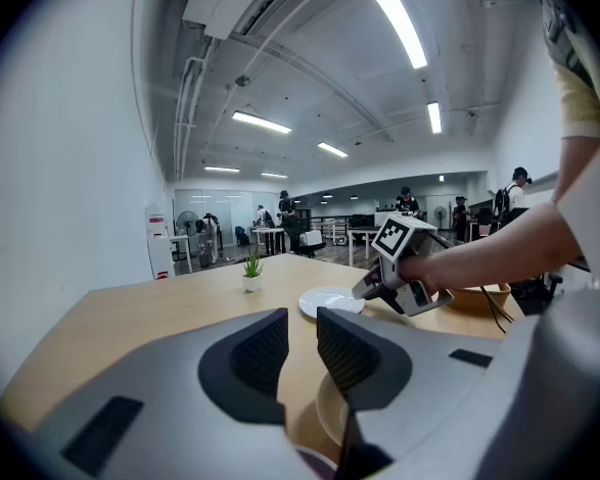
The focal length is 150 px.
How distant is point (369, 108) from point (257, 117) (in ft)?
8.212

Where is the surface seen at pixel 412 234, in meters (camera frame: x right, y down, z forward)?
(0.168, -0.007, 0.202)

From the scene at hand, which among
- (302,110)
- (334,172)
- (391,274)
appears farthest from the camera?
(334,172)

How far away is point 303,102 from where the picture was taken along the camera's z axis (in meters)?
2.741

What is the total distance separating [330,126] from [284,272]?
180.25 inches

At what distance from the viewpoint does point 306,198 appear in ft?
20.324

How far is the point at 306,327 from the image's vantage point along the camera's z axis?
28.2 centimetres

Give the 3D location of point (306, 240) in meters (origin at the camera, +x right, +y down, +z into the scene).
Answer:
(0.108, 0.009, 2.691)

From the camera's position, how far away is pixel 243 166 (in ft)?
17.622

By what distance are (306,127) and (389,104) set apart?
7.393 ft

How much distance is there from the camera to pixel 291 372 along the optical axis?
0.594ft

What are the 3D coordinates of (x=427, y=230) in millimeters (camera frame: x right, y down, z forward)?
(214, -14, 215)

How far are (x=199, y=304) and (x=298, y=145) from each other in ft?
18.268

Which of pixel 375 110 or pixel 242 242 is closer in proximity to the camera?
pixel 375 110

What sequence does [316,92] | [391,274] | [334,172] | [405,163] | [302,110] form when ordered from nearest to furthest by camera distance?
1. [391,274]
2. [316,92]
3. [302,110]
4. [405,163]
5. [334,172]

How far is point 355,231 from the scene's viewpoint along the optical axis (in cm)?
264.1

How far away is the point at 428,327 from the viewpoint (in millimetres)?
223

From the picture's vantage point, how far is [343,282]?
48.2cm

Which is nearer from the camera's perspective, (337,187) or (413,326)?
(413,326)

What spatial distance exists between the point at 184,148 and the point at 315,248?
3.631 m

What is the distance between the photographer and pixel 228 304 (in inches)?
14.41

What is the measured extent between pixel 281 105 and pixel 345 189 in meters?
3.435

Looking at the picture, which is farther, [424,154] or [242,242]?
[242,242]
